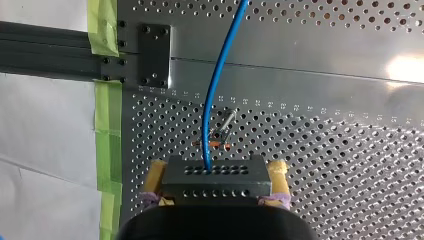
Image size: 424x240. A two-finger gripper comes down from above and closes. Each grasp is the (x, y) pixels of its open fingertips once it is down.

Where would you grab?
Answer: [[219, 117], [237, 131]]

